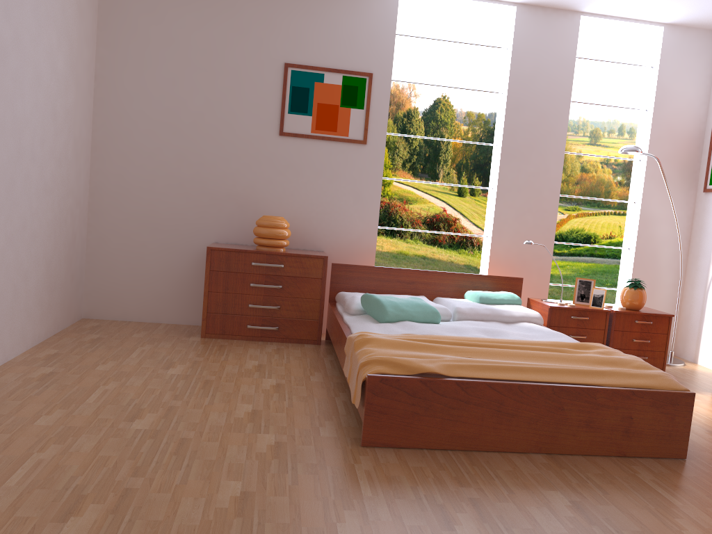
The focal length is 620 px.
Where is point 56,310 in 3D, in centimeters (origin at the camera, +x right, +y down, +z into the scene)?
(-189, 27, 390)

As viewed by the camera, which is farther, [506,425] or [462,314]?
[462,314]

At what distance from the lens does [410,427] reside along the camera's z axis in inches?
98.4

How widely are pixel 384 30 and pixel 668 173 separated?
2503mm

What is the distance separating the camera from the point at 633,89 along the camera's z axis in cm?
653

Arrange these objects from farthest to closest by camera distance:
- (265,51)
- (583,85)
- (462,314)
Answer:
(583,85), (265,51), (462,314)

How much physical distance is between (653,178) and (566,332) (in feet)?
5.37

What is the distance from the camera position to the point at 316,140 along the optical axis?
14.8 ft

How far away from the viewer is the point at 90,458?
2156 mm

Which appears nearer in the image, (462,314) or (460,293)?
(462,314)

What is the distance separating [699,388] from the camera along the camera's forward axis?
3.99 meters

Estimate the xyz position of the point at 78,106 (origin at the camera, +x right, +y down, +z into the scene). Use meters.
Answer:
(-1.81, -1.04, 4.01)

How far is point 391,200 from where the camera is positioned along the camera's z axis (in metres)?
6.74

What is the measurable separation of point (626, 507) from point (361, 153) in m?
3.09

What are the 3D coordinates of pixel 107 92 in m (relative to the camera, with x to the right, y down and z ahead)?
(-1.74, -1.22, 4.32)

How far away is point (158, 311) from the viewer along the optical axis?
178 inches

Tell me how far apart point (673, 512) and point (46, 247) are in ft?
11.3

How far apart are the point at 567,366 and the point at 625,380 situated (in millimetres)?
246

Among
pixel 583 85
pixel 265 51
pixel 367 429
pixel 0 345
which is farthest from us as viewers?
pixel 583 85

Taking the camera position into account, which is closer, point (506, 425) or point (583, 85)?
point (506, 425)

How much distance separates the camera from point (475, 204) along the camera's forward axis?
683 centimetres

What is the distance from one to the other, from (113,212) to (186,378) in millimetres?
1760

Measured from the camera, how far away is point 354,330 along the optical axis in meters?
3.35
